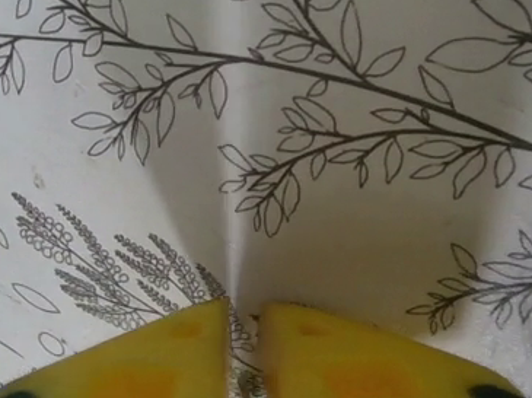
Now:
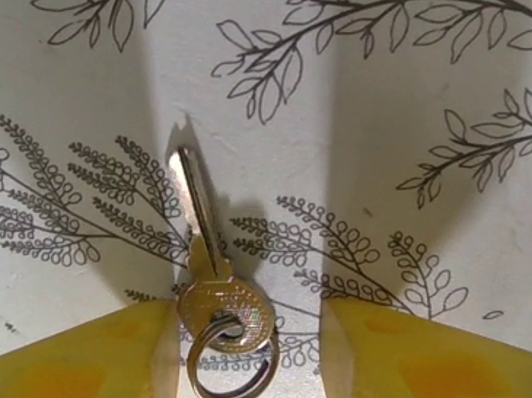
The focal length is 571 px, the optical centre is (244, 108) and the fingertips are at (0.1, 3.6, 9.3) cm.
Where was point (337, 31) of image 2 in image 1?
[330, 160]
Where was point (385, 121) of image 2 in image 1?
[388, 248]
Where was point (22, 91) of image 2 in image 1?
[74, 190]
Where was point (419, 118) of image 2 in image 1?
[423, 249]
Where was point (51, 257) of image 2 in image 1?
[112, 320]
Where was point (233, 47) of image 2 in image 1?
[235, 168]
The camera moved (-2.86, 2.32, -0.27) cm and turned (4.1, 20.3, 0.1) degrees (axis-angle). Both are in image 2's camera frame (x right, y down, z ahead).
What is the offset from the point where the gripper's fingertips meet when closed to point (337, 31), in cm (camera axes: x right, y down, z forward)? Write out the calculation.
Same point in image 1: (330, 160)
Lens distortion: small
Corrected for the turn = (330, 160) rotated by (-4.1, -20.3, -0.1) degrees = (125, 203)
Parallax in x = 125 - 337 = -212 px
Pixels from centre = 125 - 244 = -119 px
Depth = (focal length * move right - pixels from centre * move ahead) / parallax = (571 * (-2.86) - (-119) * (-0.27)) / (-212) = (-1633.06 - 32.13) / (-212) = -1665.19 / (-212) = 7.9 cm
Right of the camera = (x - centre x) * depth / focal length = (337 - 244) * 7.9 / 571 = 1.3 cm
Down from the camera = (y - centre y) * depth / focal length = (31 - 108) * 7.9 / 571 = -1.1 cm
From the fingertips = (right, down, depth) - fingertips = (1.3, -1.1, 7.9) - (0.1, 3.6, 9.3) = (1.2, -4.7, -1.4) cm
Between the fingers? no
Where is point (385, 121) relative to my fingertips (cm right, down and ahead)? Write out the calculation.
Same point in image 1: (388, 248)
Lens distortion: small
Corrected for the turn = (388, 248) rotated by (-4.1, -20.3, -0.1) degrees = (184, 288)
Parallax in x = 184 - 385 = -201 px
Pixels from centre = 184 - 244 = -60 px
Depth = (focal length * move right - pixels from centre * move ahead) / parallax = (571 * (-2.86) - (-60) * (-0.27)) / (-201) = (-1633.06 - 16.2) / (-201) = -1649.26 / (-201) = 8.2 cm
Right of the camera = (x - centre x) * depth / focal length = (385 - 244) * 8.2 / 571 = 2.0 cm
Down from the camera = (y - centre y) * depth / focal length = (121 - 108) * 8.2 / 571 = 0.2 cm
From the fingertips = (right, down, depth) - fingertips = (2.0, 0.2, 8.2) - (0.1, 3.6, 9.3) = (1.9, -3.4, -1.1) cm
Between the fingers? no
